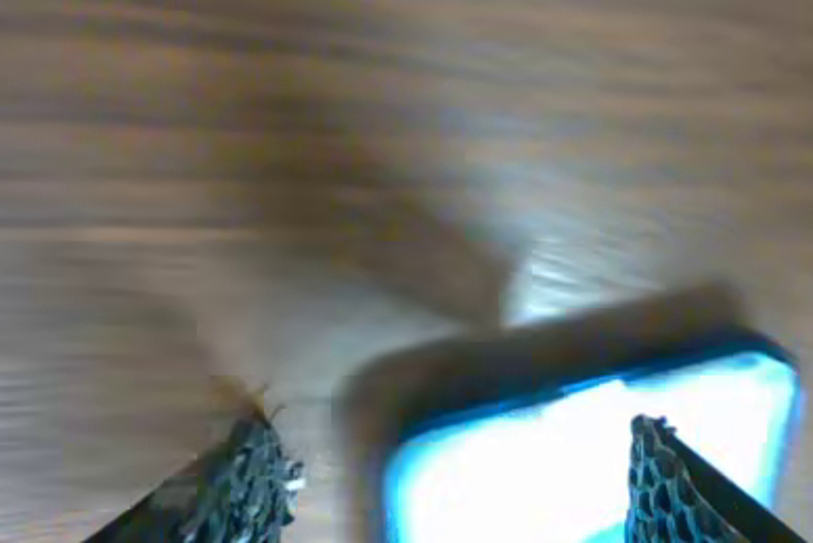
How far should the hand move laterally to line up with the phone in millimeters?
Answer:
Estimate: 7 mm right.
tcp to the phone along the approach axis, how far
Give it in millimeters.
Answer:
6 mm more.
